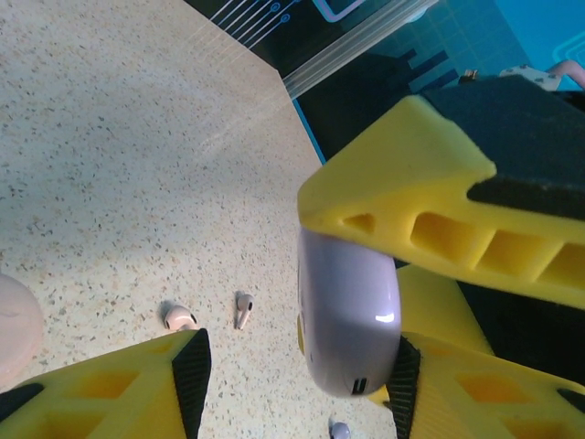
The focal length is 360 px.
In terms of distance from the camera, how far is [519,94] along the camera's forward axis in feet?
0.259

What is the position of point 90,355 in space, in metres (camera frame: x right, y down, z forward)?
(-0.106, 0.071, 0.184)

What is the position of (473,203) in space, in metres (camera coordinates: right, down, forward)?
(0.031, -0.003, 0.060)

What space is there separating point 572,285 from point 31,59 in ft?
1.014

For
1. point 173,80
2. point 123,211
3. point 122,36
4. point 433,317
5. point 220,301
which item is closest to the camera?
point 433,317

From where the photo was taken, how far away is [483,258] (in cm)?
6.8

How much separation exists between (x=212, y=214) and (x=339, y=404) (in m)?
0.235

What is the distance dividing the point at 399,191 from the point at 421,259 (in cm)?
1.6

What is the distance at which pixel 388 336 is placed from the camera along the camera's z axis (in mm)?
75

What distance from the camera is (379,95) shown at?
740 millimetres

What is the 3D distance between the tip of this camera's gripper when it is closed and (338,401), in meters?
0.321

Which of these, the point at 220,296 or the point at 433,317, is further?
the point at 220,296

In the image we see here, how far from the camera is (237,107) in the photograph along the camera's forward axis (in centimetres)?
49.1

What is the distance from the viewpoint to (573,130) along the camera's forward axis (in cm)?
6.6

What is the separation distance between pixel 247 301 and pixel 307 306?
229 mm

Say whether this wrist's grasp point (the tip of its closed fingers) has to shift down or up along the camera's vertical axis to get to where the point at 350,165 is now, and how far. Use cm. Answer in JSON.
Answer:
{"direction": "up", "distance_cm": 4.6}

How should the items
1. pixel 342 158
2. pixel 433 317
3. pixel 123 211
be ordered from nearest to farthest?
pixel 342 158 → pixel 433 317 → pixel 123 211

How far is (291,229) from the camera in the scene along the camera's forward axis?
46.1 cm

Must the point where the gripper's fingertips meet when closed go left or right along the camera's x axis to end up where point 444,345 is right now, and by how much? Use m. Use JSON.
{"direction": "right", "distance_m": 0.033}

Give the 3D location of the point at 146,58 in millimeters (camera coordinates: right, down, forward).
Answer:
(-146, -160, 354)

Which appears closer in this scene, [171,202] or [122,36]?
[171,202]

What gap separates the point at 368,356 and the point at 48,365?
0.541ft

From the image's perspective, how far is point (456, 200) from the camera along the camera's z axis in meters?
0.061

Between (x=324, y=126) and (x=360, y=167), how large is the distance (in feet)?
2.460

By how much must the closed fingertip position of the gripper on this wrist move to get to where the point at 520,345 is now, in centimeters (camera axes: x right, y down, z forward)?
(7.2, 0.6, 1.9)

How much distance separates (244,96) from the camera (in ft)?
1.749

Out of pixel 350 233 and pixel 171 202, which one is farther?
pixel 171 202
